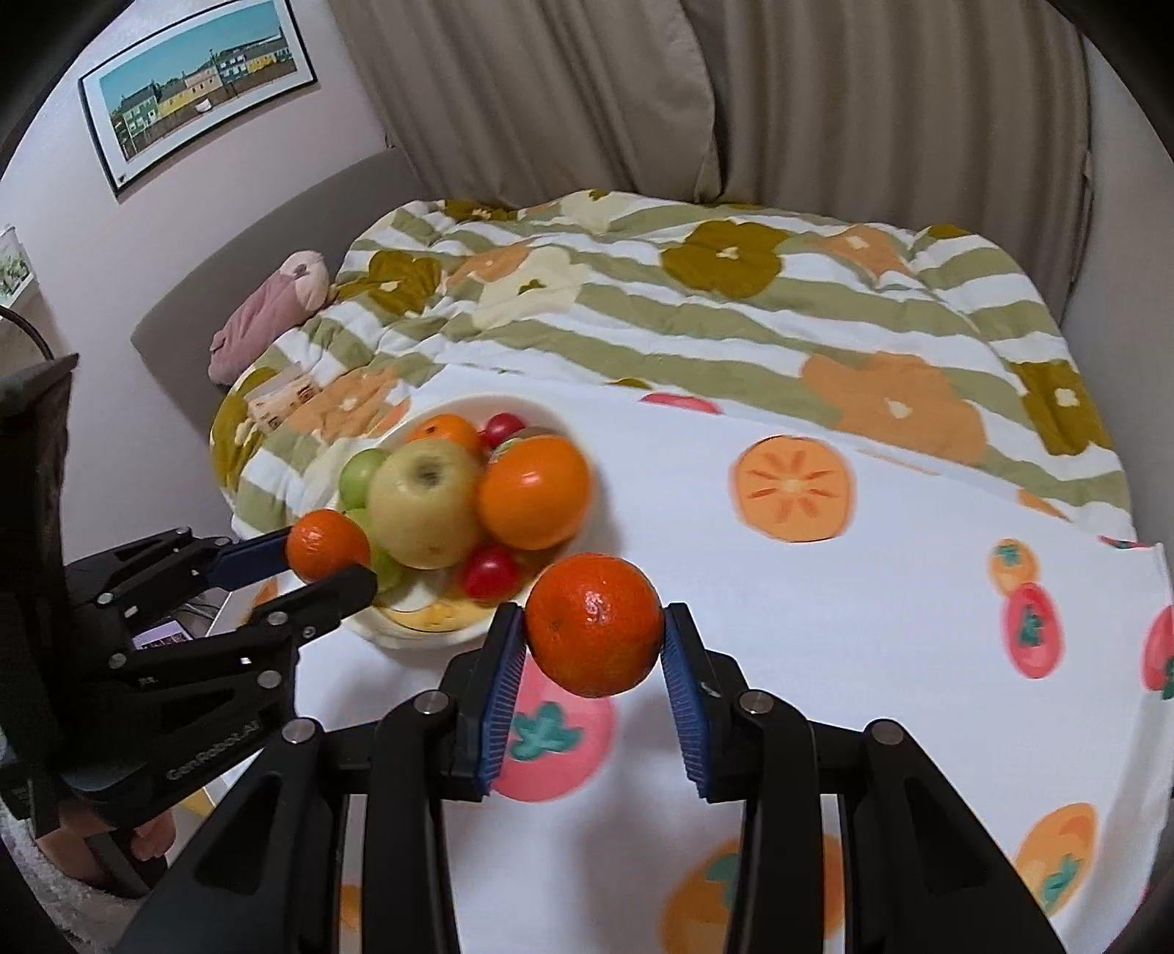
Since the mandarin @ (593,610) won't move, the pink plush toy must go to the right in the image to meet it.
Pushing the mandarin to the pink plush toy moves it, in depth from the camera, farther
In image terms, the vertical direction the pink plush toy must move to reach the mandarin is down.
